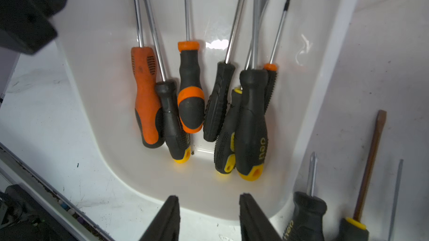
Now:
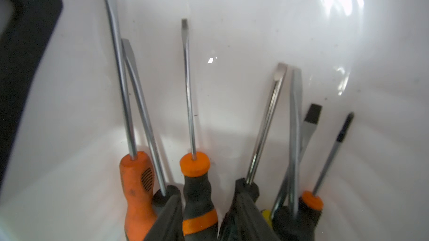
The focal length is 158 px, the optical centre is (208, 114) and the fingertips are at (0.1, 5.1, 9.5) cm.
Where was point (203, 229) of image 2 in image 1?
[192, 96]
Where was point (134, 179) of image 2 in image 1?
[141, 58]
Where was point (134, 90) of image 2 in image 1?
out of view
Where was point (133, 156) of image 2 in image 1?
[141, 45]
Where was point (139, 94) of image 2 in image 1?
out of view
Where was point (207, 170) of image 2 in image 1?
[197, 50]
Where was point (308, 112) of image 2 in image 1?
out of view
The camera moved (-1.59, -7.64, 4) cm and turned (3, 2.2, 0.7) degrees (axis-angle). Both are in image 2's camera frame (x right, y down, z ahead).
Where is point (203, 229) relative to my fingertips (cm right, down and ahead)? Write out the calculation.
Match in image 1: (192, 96)
Lens distortion: small
Corrected for the turn = (192, 96) rotated by (-3, -2.2, -0.7) degrees = (186, 105)
Parallax in y = 105 - 229 = -124 px
Pixels from centre = 105 - 114 = -9 px
Depth = (focal length * move down - pixels from centre * move ahead) / parallax = (158 * (-7.64) - (-9) * 4) / (-124) = (-1207.12 - (-36)) / (-124) = -1171.12 / (-124) = 9.4 cm
Right of the camera ≈ -0.3 cm
Down from the camera ≈ 6.4 cm
From the fingertips = (right, down, depth) - fingertips = (-0.3, 6.4, 9.4) - (0.1, 5.1, 9.5) = (-0.4, 1.3, -0.1) cm
Between the fingers? maybe
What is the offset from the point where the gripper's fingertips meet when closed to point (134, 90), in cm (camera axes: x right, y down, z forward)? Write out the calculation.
Match in image 1: out of view, so can't triangulate
Depth ≈ 9.8 cm
Right of the camera = (x - centre x) * depth / focal length = (134 - 208) * 9.8 / 158 = -4.6 cm
Down from the camera = (y - centre y) * depth / focal length = (90 - 114) * 9.8 / 158 = -1.5 cm
From the fingertips = (right, down, depth) - fingertips = (-4.6, -1.5, 9.8) - (0.1, 5.1, 9.5) = (-4.7, -6.6, 0.3) cm
Between the fingers? no
